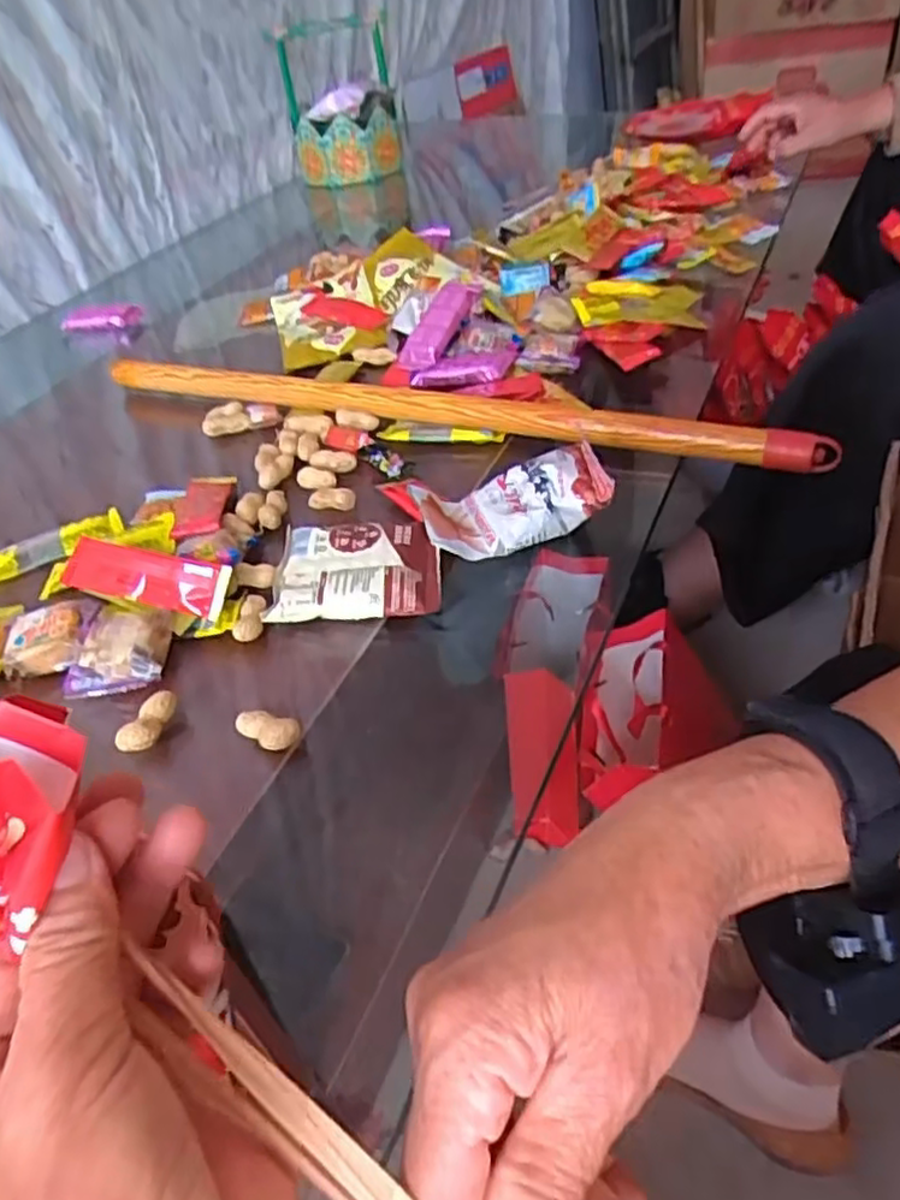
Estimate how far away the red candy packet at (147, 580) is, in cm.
48.0
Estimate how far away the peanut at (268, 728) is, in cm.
40.7
